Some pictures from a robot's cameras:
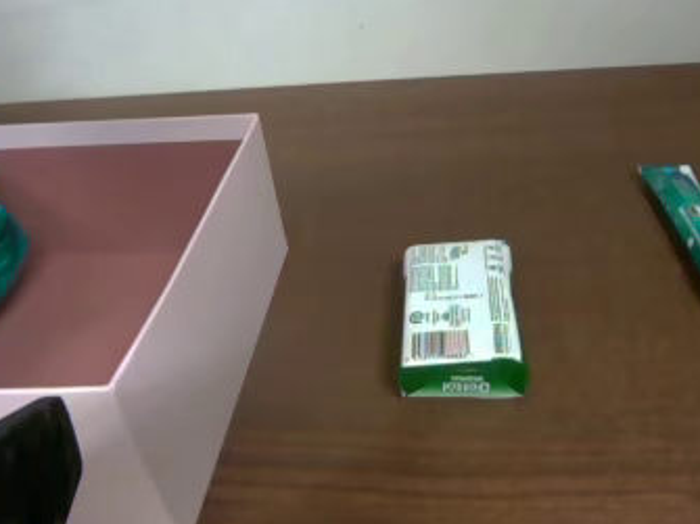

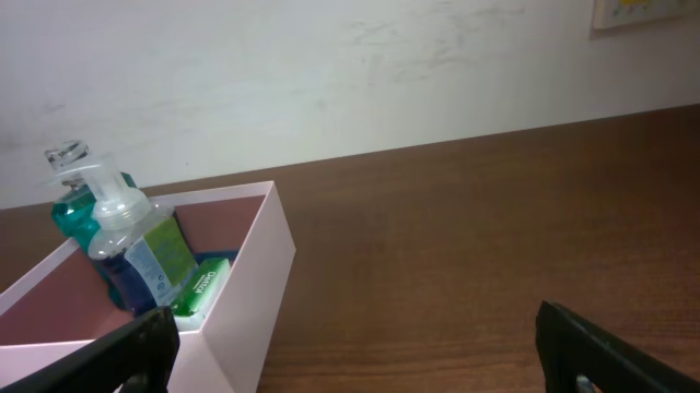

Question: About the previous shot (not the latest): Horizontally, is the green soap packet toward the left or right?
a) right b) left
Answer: a) right

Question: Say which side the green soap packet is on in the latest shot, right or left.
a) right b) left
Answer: b) left

